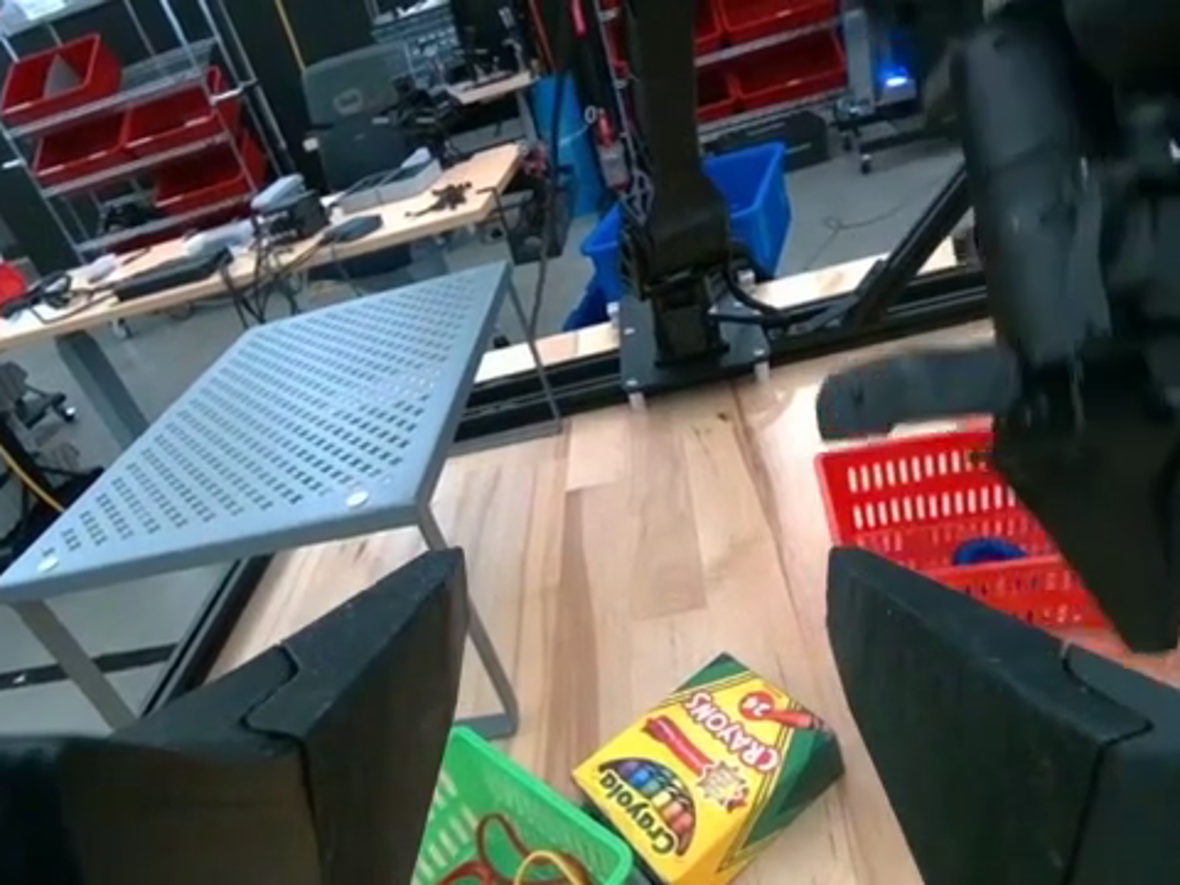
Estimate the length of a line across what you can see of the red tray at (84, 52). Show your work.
True span ≈ 65.5 cm
Edge pixels: (0, 98), (117, 60)
Span in pixels = √((117 − 0)² + (98 − 60)²) = 123 px
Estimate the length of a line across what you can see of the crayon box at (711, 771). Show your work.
True span ≈ 7.4 cm
Edge pixels: (656, 707), (771, 839)
Span in pixels = √((771 − 656)² + (839 − 707)²) = 175 px
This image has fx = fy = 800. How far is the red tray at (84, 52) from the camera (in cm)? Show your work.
Depth = focal length × true span ÷ span in pixels = 800 × 65.5 ÷ 123 = 426.0 cm
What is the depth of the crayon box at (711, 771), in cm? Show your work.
Depth = focal length × true span ÷ span in pixels = 800 × 7.4 ÷ 175 = 33.8 cm
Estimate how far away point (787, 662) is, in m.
0.41
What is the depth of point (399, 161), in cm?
251.8
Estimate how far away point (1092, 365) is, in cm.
22.4
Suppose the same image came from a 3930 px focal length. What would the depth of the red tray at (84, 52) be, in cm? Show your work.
Depth = focal length × true span ÷ span in pixels = 3930 × 65.5 ÷ 123 = 2092.8 cm
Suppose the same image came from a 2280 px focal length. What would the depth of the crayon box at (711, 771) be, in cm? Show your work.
Depth = focal length × true span ÷ span in pixels = 2280 × 7.4 ÷ 175 = 96.4 cm
